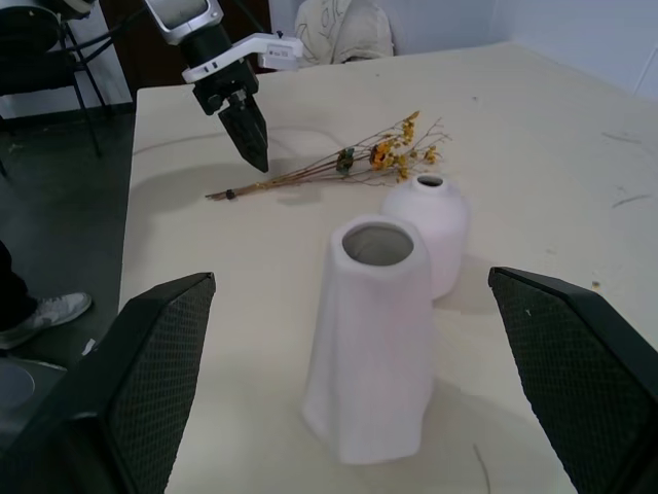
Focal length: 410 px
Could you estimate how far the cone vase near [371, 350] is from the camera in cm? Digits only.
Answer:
19.4
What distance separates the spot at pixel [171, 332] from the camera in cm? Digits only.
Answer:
7.4
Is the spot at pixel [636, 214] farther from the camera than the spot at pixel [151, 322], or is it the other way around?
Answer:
spot at pixel [636, 214]
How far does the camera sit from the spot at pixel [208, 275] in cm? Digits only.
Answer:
9.8
